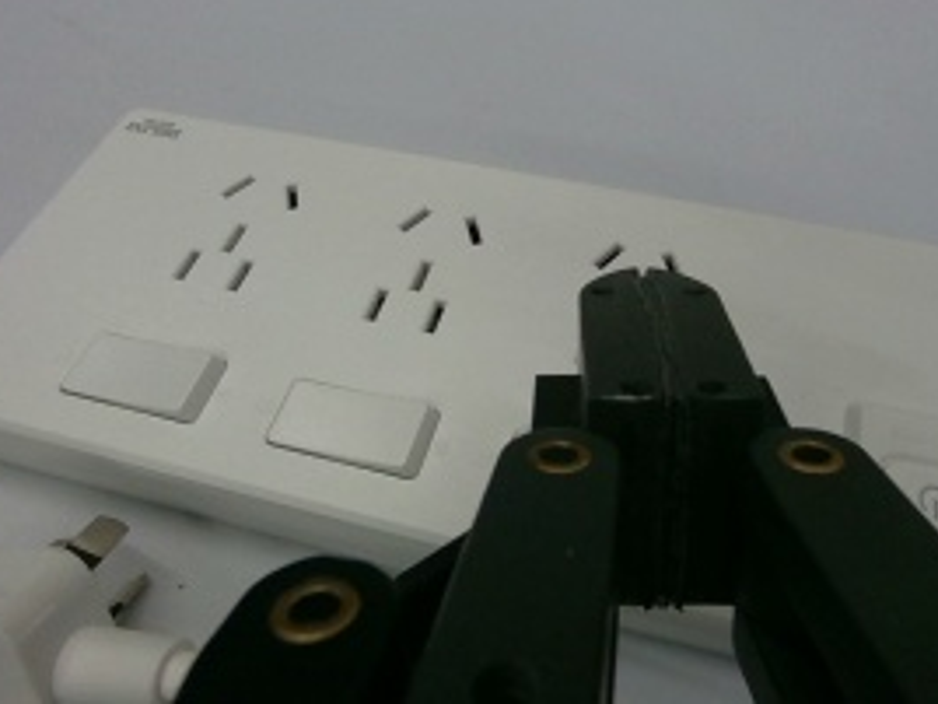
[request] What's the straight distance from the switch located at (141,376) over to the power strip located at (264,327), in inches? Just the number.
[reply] 0.9
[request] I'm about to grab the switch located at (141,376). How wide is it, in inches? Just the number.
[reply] 0.5
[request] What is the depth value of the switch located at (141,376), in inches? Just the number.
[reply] 5.7
